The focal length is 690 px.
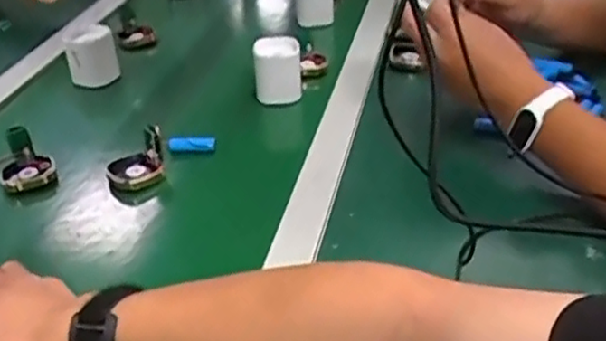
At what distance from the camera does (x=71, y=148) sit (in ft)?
2.623

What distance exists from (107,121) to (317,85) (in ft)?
0.911

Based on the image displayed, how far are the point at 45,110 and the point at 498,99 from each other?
0.560 m

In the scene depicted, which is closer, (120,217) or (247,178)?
(120,217)

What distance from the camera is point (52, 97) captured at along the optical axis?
907 millimetres

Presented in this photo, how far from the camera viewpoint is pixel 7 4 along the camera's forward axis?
1.254 metres

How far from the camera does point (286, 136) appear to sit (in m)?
0.881

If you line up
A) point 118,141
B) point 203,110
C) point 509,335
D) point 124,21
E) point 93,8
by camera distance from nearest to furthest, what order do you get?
point 509,335 < point 118,141 < point 203,110 < point 124,21 < point 93,8

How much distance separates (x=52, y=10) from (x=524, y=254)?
950mm

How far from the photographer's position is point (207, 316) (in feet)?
1.319

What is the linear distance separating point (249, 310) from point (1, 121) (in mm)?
602

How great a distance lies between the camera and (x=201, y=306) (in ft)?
1.333

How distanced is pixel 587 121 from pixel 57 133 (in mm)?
593

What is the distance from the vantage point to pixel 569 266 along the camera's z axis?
58.9 cm

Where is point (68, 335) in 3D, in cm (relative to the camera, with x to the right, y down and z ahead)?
(-15.0, 10.5, 44.2)

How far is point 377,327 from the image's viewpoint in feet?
1.139

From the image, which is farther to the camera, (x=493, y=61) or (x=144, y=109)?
(x=144, y=109)

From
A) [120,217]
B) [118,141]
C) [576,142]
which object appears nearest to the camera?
[576,142]

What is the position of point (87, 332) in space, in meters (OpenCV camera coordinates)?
(-0.134, 0.100, 0.429)

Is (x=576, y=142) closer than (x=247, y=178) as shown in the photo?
Yes

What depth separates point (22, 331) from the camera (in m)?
0.465

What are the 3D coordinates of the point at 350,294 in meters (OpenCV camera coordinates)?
(0.025, 0.065, 0.364)

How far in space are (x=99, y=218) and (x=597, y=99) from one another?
58.0cm
